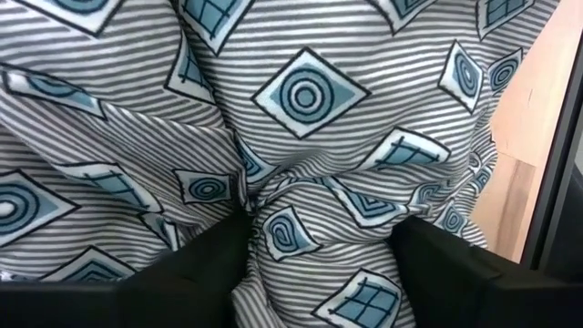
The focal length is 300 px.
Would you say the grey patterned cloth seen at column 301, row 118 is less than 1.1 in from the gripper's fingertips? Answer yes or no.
no

